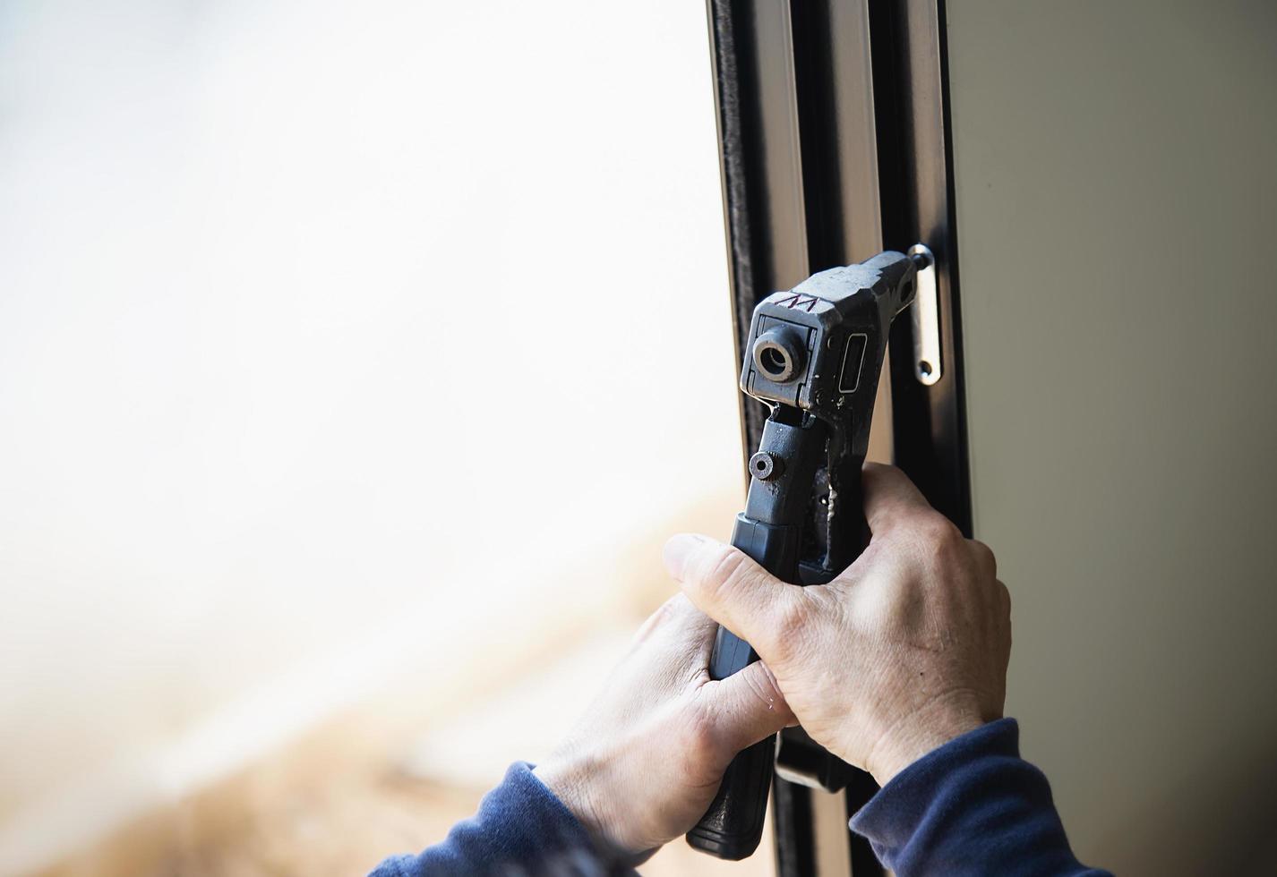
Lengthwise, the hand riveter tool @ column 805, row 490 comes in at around 9.7 inches.
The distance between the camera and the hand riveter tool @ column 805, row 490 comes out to 26.0 inches.
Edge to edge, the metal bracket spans 0.4 inches.
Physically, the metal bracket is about 2.5 inches in length.
